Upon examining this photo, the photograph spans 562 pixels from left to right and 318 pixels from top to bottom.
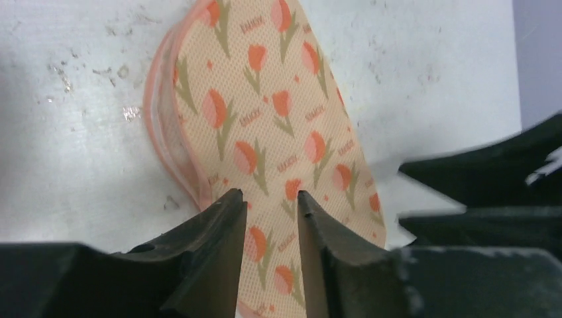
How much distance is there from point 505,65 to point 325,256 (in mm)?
617

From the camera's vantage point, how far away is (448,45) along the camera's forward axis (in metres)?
0.420

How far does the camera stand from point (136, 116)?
0.746 ft

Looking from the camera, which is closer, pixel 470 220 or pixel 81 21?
pixel 470 220

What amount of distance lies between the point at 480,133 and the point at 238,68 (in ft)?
1.422

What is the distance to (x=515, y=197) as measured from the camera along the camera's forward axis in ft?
0.721

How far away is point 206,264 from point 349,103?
0.290 metres

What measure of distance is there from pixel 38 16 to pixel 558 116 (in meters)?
0.375

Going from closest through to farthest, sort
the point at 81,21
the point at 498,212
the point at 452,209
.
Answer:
the point at 498,212 < the point at 81,21 < the point at 452,209

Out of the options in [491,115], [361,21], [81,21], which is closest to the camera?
[81,21]

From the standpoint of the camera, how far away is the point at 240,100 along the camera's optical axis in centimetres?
23.9

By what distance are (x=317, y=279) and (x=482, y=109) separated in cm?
52.7

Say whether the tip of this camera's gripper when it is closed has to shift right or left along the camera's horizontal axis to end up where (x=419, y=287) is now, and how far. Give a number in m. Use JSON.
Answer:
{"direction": "right", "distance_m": 0.020}

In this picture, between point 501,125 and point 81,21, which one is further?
point 501,125

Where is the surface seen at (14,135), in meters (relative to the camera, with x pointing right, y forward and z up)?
(-0.180, 0.193, 0.018)

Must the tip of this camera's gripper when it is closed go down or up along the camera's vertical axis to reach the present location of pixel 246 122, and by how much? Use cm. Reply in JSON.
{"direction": "up", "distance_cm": 5.1}

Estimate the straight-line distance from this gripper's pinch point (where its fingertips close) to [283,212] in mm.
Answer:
116

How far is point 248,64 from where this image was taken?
0.239 meters

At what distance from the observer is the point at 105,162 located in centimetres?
21.9

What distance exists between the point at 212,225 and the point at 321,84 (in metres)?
0.213

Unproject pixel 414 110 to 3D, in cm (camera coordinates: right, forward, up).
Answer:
(18.4, 38.8, 7.1)

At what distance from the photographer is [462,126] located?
443mm

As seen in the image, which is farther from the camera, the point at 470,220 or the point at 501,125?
the point at 501,125

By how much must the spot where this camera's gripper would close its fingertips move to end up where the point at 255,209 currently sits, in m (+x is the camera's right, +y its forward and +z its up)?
(-0.016, 0.100, -0.024)

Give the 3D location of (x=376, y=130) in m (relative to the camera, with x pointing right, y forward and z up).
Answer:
(0.121, 0.355, 0.039)

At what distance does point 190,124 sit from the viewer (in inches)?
8.23

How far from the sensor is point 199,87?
8.51 inches
